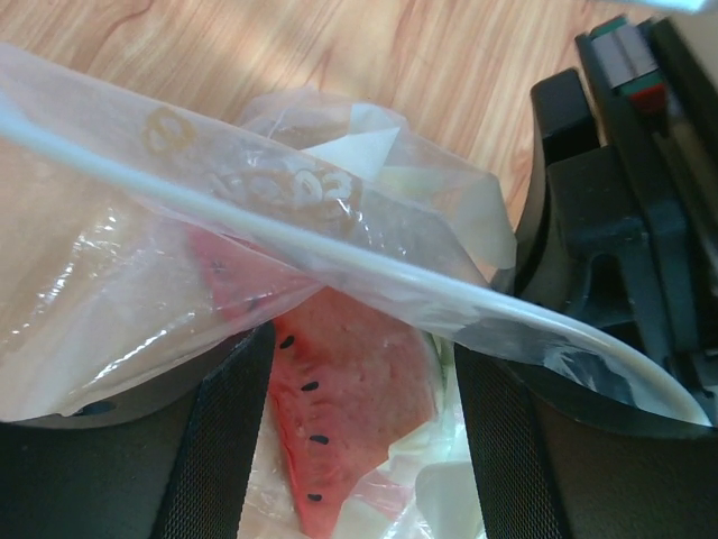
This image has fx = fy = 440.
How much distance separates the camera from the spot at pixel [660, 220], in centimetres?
6.7 centimetres
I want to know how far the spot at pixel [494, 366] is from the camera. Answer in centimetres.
10.6 centimetres
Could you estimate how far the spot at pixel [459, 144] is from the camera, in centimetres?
21.4 centimetres
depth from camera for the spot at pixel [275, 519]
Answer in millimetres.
171 millimetres
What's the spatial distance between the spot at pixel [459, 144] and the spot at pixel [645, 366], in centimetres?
15.0 centimetres
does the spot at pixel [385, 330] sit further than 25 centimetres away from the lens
No
